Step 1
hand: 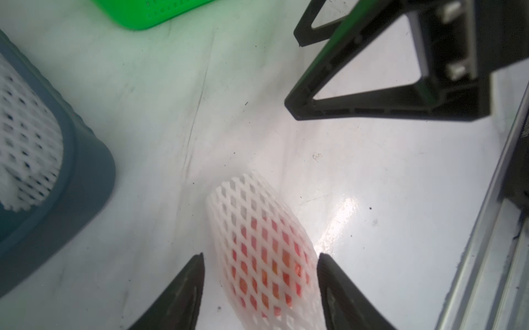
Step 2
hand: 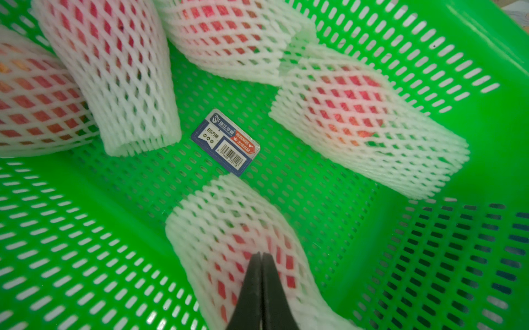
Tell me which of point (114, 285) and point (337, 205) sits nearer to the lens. point (114, 285)
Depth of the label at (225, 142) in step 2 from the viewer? about 16cm
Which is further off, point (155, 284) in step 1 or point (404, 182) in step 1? point (404, 182) in step 1
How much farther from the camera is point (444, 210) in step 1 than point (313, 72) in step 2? 8cm
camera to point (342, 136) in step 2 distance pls about 12cm
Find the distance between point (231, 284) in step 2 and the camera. about 10cm
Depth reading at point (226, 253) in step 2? about 10cm
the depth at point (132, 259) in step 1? about 15cm
